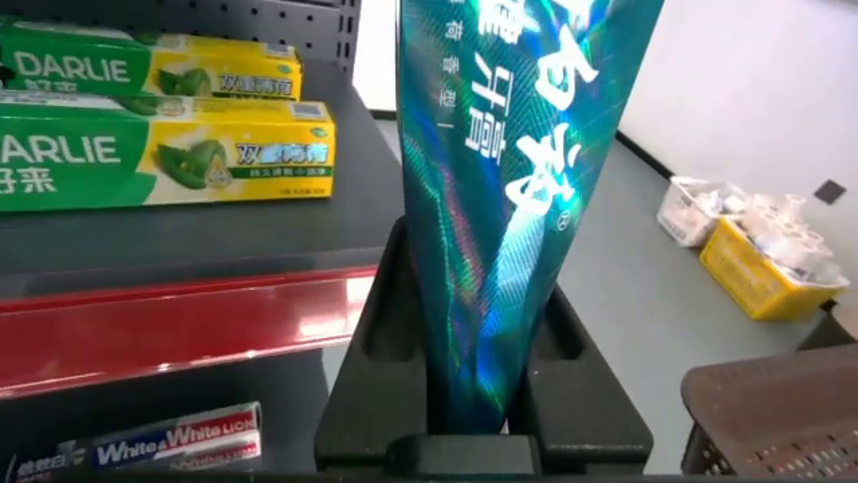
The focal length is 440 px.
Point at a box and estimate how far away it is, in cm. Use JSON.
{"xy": [144, 149], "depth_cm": 21.3}
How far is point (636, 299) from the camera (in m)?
1.62
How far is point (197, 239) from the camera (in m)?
0.22
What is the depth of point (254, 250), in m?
0.22
